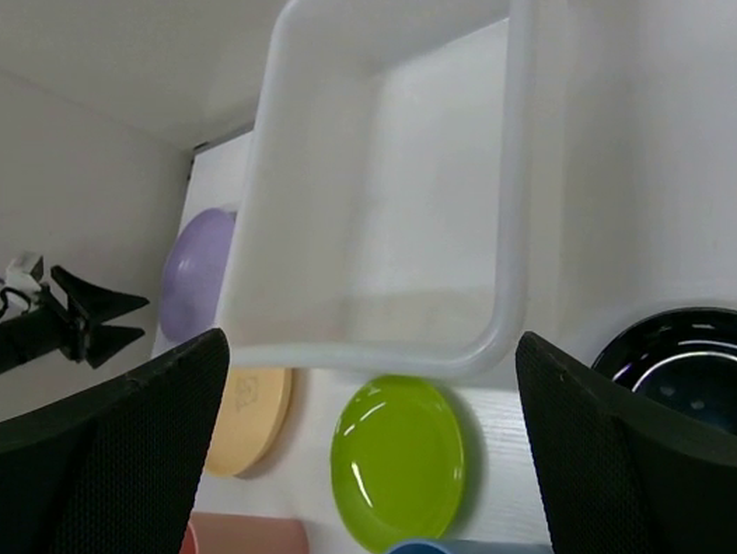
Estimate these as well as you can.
The black plate near (x=723, y=366) lands on which side, left or right, if the image is flipped top-to-bottom?
a. right
b. left
Answer: a
From which side should air be blown at the black plate near (x=723, y=366) to move it toward the photo's middle, right or left?
a. left
b. right
Answer: b
